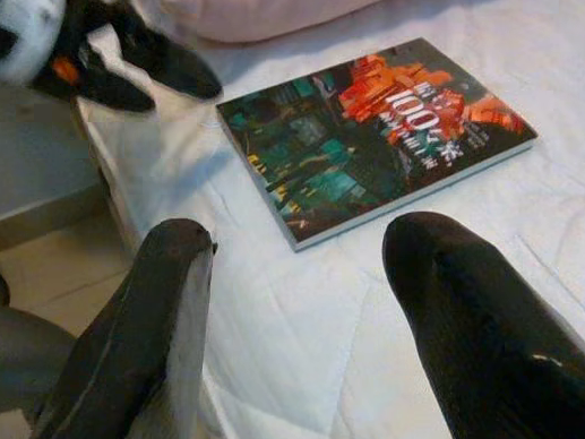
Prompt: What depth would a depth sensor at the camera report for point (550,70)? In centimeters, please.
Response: 38.1 cm

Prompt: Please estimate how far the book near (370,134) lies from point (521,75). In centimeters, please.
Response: 14.6 cm

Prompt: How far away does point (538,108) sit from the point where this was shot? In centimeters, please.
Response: 35.6 cm

